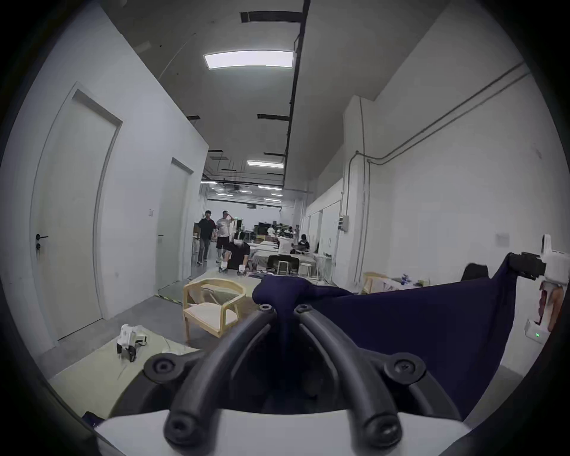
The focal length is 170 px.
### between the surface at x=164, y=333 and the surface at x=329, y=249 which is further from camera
surface at x=329, y=249

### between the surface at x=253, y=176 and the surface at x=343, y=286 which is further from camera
surface at x=253, y=176

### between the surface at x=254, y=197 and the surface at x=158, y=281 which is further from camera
surface at x=254, y=197

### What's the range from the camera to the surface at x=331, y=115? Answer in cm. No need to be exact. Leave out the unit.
482

